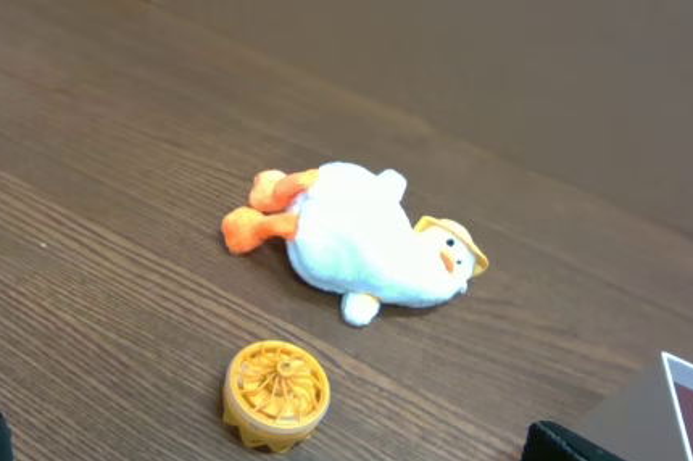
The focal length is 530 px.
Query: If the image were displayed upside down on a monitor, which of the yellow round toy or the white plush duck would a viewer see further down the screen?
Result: the white plush duck
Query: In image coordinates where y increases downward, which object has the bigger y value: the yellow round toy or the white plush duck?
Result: the yellow round toy
